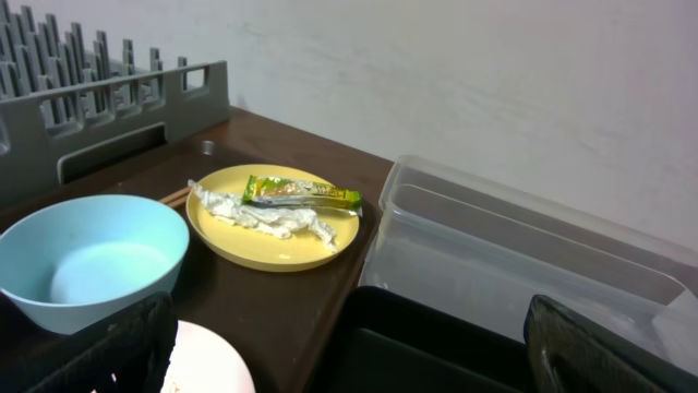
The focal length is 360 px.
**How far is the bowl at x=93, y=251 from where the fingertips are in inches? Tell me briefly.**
roughly 11.0 inches

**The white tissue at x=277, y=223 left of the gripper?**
Yes

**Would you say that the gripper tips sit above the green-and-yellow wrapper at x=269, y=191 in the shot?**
No.

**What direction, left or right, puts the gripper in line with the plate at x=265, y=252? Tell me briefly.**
For the plate at x=265, y=252, it's left.

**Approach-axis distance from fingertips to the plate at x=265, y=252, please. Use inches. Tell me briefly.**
The plate at x=265, y=252: 8.7 inches.

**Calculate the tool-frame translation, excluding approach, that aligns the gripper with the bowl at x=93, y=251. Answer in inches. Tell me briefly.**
You'd move 8.1 inches to the left and 3.5 inches down.

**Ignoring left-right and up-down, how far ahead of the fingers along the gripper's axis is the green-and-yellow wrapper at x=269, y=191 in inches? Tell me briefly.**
Roughly 11.2 inches ahead of the tips.

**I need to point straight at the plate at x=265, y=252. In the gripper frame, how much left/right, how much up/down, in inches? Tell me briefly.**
You'd move 3.2 inches to the left and 4.9 inches down.

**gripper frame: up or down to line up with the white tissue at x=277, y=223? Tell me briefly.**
Move the gripper down.

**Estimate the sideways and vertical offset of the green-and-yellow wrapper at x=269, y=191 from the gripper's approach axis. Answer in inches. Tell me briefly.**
Shift 3.4 inches to the left and 3.4 inches down.

